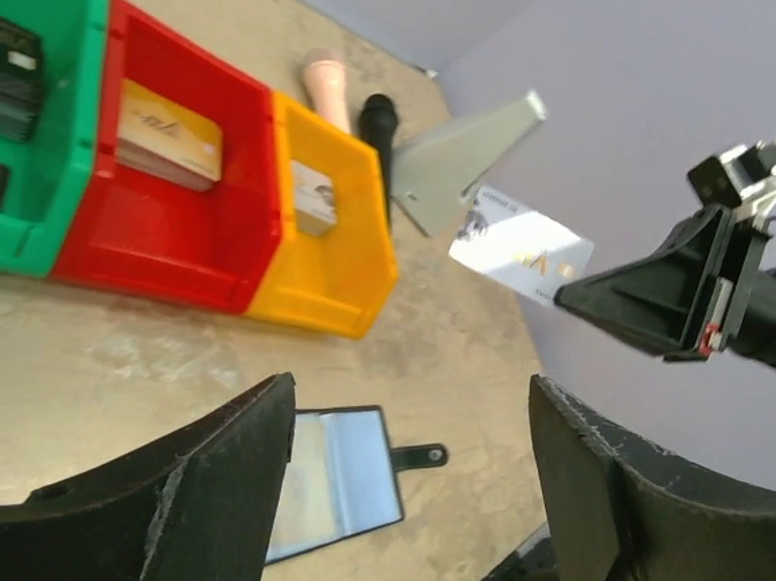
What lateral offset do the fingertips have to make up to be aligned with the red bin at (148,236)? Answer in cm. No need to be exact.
Left by 20 cm.
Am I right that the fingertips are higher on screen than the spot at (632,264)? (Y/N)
N.
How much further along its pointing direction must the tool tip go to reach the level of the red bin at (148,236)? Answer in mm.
Roughly 201 mm.
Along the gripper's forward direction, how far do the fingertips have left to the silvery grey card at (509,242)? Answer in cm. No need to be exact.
Roughly 17 cm.
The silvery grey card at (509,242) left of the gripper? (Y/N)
N.
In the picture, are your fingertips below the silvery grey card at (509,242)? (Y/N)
Y.
